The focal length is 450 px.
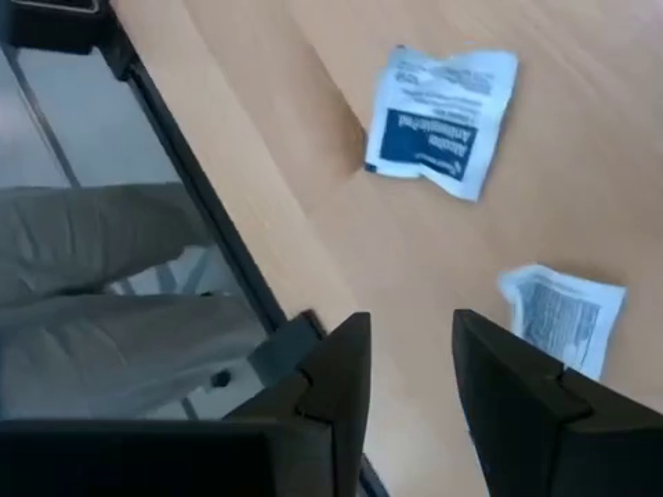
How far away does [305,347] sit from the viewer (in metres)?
0.22

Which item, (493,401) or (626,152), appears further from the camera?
(626,152)

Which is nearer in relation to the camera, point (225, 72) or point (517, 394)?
point (517, 394)

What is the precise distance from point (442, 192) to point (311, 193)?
6.4cm

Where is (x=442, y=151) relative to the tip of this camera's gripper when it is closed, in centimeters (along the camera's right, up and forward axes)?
(2.0, 5.3, 4.5)

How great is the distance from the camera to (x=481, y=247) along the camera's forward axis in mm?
158

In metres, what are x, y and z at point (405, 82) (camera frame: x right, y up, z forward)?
(0.026, 0.059, 0.156)

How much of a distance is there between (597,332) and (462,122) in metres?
0.08

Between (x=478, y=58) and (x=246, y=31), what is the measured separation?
11.0 centimetres

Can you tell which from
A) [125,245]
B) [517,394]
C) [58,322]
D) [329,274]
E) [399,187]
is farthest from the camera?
[125,245]

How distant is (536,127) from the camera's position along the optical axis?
0.14m

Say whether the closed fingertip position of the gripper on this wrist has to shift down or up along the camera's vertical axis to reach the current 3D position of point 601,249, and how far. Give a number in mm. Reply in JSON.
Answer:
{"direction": "up", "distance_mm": 19}

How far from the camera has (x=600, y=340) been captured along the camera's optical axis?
0.14 meters

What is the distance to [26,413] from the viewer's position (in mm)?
531

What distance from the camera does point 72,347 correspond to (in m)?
0.59

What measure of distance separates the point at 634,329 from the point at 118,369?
2.080 ft

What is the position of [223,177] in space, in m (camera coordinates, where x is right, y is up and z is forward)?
(-0.055, 0.036, 0.234)

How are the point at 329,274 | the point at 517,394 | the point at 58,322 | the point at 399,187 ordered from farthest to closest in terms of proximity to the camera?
the point at 58,322 → the point at 329,274 → the point at 399,187 → the point at 517,394

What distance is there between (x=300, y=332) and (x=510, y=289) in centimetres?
10.6

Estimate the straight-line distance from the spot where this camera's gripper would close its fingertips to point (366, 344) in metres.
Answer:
0.03

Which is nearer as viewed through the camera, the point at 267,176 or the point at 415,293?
the point at 415,293

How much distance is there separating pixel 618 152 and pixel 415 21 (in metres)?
0.08

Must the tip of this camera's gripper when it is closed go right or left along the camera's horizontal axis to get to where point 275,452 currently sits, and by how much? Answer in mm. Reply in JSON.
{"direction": "left", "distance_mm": 24}

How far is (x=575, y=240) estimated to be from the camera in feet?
0.45

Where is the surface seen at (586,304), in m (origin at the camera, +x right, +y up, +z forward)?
(0.081, -0.018, 0.136)

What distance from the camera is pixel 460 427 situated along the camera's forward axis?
18.3 cm

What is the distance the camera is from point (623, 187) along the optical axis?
12.6 centimetres
